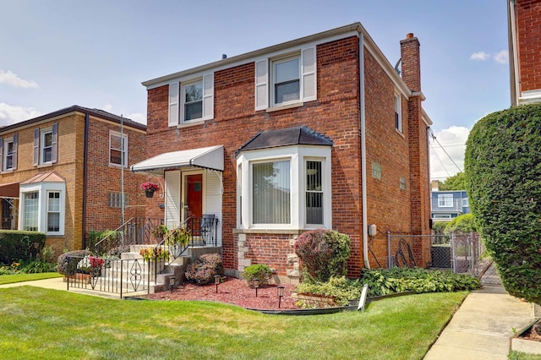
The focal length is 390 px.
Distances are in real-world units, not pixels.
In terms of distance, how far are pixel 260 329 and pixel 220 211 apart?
611 cm

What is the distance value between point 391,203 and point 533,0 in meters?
6.52

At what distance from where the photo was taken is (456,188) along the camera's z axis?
61.6 metres

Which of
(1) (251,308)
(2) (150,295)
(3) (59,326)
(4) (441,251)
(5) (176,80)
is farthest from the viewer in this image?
(4) (441,251)

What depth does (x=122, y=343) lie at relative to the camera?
5637mm

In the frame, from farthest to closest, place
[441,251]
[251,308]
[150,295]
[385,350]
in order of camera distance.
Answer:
[441,251]
[150,295]
[251,308]
[385,350]

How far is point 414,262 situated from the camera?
46.0 feet

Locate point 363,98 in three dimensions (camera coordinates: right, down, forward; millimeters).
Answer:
(2453, -2161, 10430)

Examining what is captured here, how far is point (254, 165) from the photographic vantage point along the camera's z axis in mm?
11016

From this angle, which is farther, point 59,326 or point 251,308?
point 251,308

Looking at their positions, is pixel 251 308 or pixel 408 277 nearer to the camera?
pixel 251 308

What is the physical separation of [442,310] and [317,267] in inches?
111

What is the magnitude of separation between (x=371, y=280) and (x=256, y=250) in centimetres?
313

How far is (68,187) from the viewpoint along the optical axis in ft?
56.0

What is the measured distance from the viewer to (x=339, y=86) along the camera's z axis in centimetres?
1052

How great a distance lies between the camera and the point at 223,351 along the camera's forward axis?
17.3 ft

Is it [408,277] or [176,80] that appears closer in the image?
[408,277]

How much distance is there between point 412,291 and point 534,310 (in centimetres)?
241

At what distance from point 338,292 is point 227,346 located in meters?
3.35

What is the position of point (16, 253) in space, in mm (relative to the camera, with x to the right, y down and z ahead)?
(-10138, 2952, 15711)

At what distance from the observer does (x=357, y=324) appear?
21.2 feet

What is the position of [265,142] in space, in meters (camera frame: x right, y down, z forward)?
(-0.15, -1.04, 10.90)

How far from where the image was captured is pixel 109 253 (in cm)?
1327
